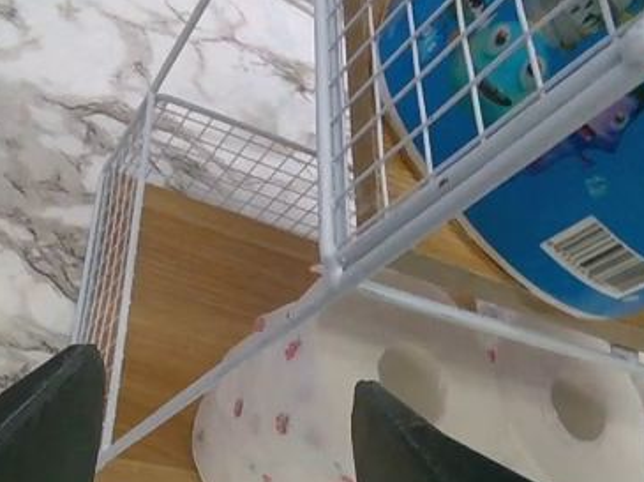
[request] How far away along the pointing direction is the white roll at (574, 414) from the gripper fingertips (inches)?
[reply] 4.1 inches along the approach axis.
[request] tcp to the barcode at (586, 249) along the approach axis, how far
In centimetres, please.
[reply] 2.2 centimetres from the fingertips.
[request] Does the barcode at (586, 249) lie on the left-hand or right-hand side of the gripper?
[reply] From what I can see, right.
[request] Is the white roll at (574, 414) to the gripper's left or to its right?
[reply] Right!
